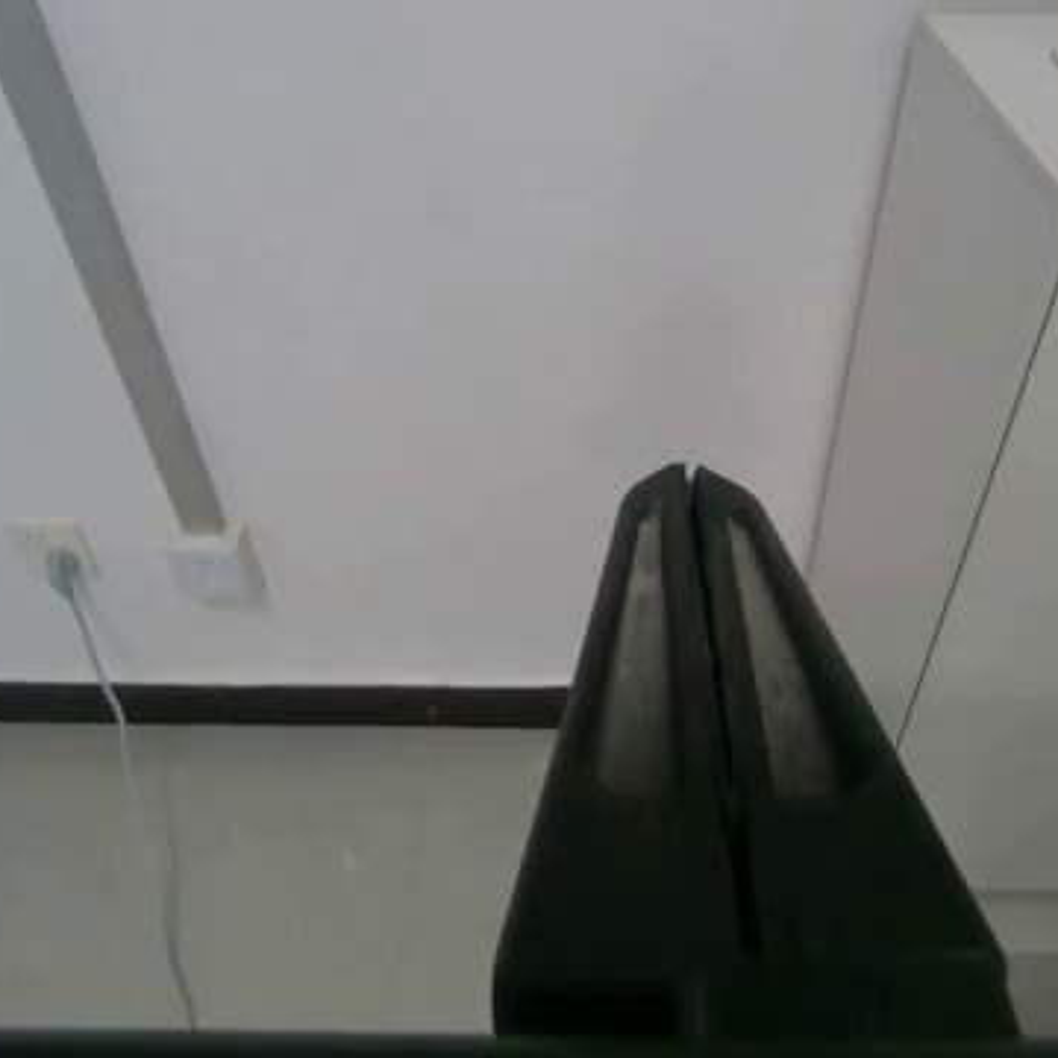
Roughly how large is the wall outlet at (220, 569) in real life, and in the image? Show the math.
True size ≈ 6.6 cm
Endpoints: (177, 580), (257, 560)
Apparent size = √((257 - 177)² + (580 - 560)²) = 82 px
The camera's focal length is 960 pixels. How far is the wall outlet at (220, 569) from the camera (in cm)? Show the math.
Depth = focal length × true size / apparent size = 960 × 6.6 / 82 = 77.3 cm
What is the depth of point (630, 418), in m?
0.684
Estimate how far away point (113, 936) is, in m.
0.784
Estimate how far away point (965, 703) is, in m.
0.544
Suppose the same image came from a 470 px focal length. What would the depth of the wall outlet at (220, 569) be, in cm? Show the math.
Depth = focal length × true size / apparent size = 470 × 6.6 / 82 = 37.8 cm
